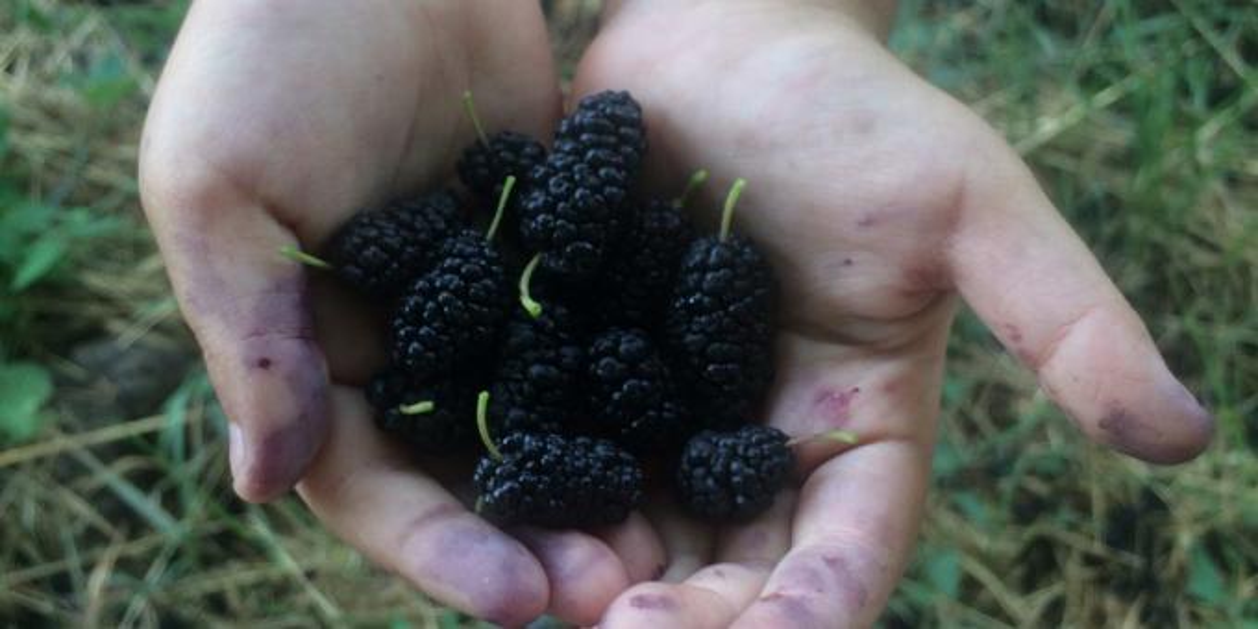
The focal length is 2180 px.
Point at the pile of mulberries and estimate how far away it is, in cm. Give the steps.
Pixel: (574, 330)
Edges: (389, 204), (781, 485)
Size in the image = sqrt((781 - 389)^2 + (485 - 204)^2) = 482 px
Real size ≈ 8.5 cm
Depth = focal length * real size / size in the image = 2180 * 8.5 / 482 = 38.4 cm
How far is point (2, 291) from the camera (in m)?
0.512
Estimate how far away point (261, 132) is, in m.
0.376
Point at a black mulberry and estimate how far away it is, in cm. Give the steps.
Pixel: (724, 326)
Edges: (724, 426), (735, 185)
Size in the image = sqrt((735 - 724)^2 + (426 - 185)^2) = 241 px
Real size ≈ 4.2 cm
Depth = focal length * real size / size in the image = 2180 * 4.2 / 241 = 38.0 cm
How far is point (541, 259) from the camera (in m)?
0.392
